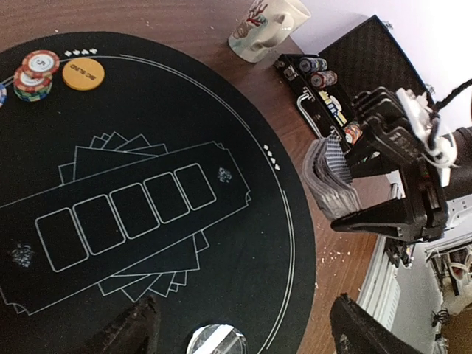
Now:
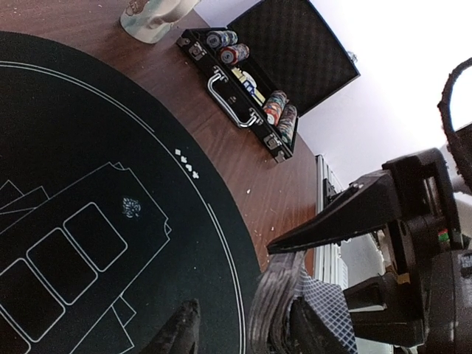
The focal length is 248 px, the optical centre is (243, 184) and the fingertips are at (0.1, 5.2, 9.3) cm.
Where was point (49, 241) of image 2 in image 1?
[161, 179]
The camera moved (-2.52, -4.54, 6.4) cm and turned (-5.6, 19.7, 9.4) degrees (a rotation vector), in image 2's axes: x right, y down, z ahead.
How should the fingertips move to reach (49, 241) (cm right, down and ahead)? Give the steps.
Same point in image 1: (161, 179)
Lens distortion: too large to triangulate
Depth by eye ≈ 12.9 cm
Right of the camera ≈ -13.1 cm
Down from the camera ≈ 3.8 cm
Offset = (right, down, depth) - fingertips = (-13.1, 3.8, 12.9) - (0.1, 5.2, 9.3) = (-13.2, -1.4, 3.6) cm
Between the fingers? no
